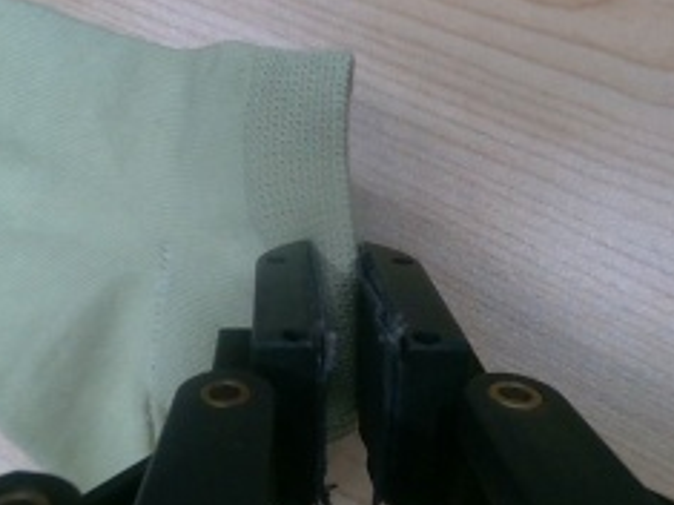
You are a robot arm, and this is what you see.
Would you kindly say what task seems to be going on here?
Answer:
Grasping a garment by its edge, perhaps to fold or move it.
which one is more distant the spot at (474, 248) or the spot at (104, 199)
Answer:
The spot at (474, 248)
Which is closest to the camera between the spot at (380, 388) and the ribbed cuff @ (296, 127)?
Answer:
The spot at (380, 388)
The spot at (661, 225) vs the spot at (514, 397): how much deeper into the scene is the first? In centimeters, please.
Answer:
6.4 cm
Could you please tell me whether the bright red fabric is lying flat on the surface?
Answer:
The fabric is actually pale green, and it is lying mostly flat with some soft wrinkles.
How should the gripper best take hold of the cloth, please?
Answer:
Close the jaws gently on the edge of the cloth and lift slowly so the knit isn't snagged or stretched.
